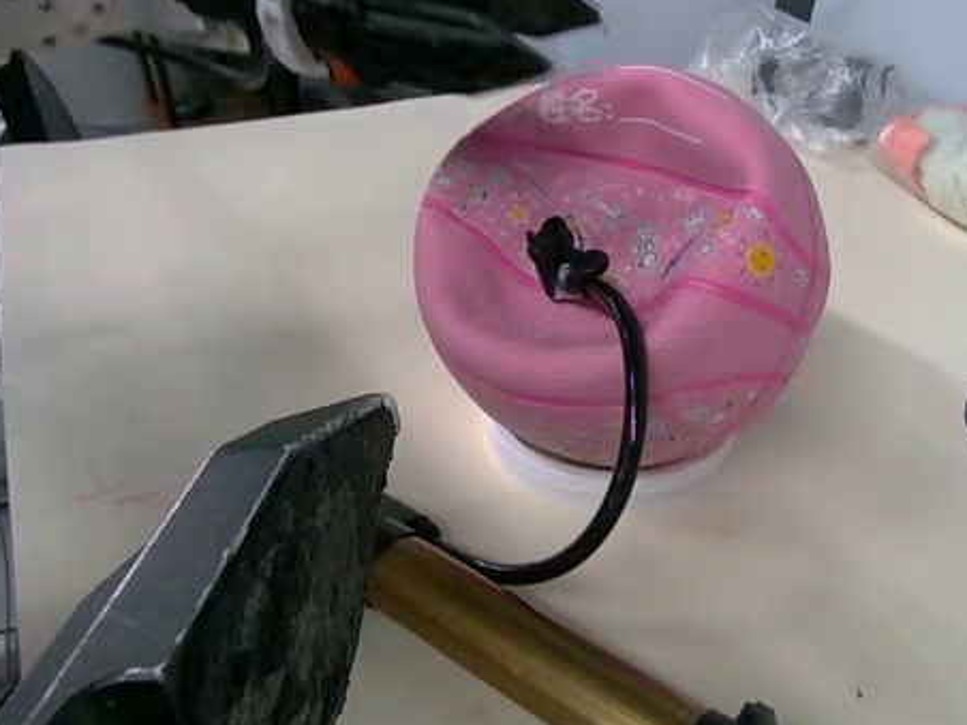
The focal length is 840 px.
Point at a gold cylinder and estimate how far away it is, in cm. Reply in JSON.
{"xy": [615, 713], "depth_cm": 24.4}
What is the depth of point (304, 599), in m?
0.073
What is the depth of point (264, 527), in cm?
6.7
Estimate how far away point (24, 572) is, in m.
0.301
